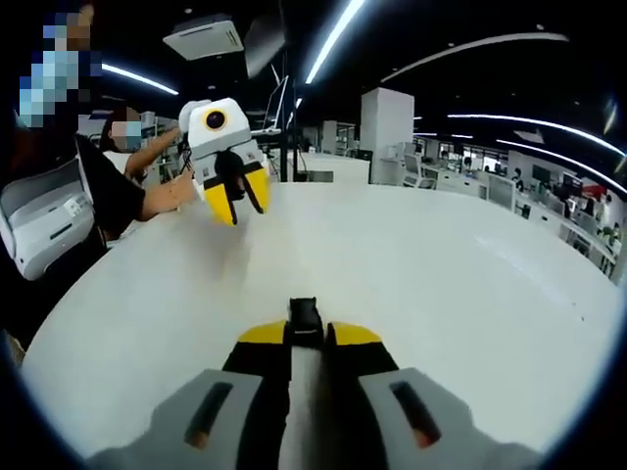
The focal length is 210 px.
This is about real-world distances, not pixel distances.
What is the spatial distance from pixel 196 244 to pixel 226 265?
76 millimetres

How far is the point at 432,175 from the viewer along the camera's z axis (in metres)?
2.911

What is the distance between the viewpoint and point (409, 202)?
0.501 meters

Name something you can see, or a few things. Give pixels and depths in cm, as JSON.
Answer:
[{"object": "white table", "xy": [470, 284], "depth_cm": 17.3}]

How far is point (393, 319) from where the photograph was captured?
0.460 ft

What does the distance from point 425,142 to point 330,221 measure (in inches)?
246.71

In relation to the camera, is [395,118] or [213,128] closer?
[213,128]

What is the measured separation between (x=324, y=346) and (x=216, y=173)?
0.198 meters

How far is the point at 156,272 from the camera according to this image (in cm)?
17.2

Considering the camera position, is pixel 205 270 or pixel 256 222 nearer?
pixel 205 270

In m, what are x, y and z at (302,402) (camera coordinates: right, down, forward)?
(-0.005, 0.089, 0.081)

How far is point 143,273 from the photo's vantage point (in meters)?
0.167

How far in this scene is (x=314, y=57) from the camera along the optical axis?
2.939 meters

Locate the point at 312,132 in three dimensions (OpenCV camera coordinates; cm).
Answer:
(-2.0, -291.1, 550.9)

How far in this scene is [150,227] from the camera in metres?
0.280

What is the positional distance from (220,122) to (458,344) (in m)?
0.324

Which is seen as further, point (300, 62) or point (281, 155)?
point (300, 62)

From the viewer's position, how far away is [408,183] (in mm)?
3272
